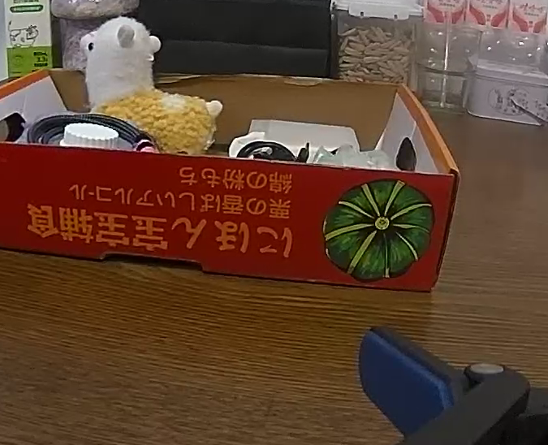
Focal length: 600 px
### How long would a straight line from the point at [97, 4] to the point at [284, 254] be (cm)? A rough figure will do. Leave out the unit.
59

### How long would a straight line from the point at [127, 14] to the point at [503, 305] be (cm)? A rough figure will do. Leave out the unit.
66

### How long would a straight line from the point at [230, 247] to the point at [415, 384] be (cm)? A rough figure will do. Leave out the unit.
23

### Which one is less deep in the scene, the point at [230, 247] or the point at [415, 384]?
point at [415, 384]

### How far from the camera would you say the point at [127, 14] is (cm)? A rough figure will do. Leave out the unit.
78

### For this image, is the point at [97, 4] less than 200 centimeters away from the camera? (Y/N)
Y.

